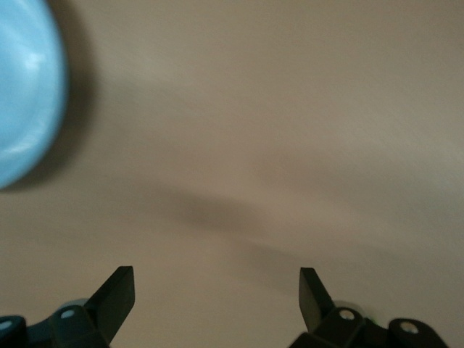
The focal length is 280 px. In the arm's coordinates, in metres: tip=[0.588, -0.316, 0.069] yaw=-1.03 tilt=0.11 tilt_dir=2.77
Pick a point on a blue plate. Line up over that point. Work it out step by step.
Blue plate: pixel (32, 58)
Spot straight below the gripper: (229, 237)
Offset right in the image ≈ -0.150 m
Offset up in the image ≈ 0.148 m
Image right, in the arm's axes = (cos(yaw), sin(yaw)) = (cos(-1.03), sin(-1.03)) = (0.515, -0.857)
Image up, in the arm's axes = (-sin(yaw), cos(yaw)) = (0.857, 0.515)
Move = offset right × image right + offset up × image up = -0.150 × (0.515, -0.857) + 0.148 × (0.857, 0.515) = (0.050, 0.205) m
Target = tip + move = (0.588, -0.316) + (0.050, 0.205) = (0.638, -0.111) m
Distance to move = √(0.050² + 0.205²) = 0.211 m
Lined up before moving (within 0.02 m)? 0.211 ≥ 0.02, so no
